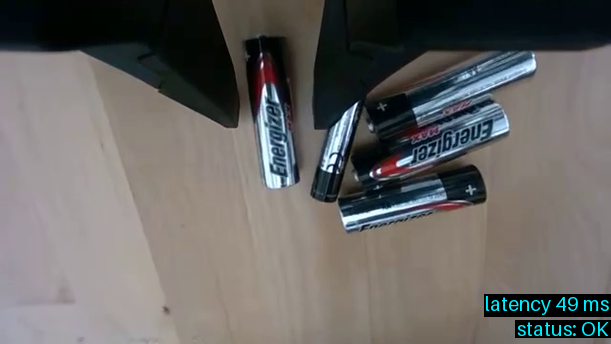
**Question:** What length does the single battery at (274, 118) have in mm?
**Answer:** 50 mm

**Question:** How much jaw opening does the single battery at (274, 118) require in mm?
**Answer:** 13 mm

